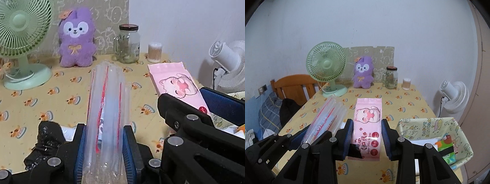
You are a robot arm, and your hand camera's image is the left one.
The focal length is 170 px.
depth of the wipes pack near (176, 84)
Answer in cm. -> 14.2 centimetres
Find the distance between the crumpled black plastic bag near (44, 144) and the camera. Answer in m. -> 0.271 metres
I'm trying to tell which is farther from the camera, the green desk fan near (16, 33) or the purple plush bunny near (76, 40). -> The purple plush bunny
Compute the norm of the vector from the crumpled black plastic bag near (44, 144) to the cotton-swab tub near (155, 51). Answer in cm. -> 52.8 centimetres
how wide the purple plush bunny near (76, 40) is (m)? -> 0.130 metres
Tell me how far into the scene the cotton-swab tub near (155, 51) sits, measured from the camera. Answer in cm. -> 64.1 centimetres
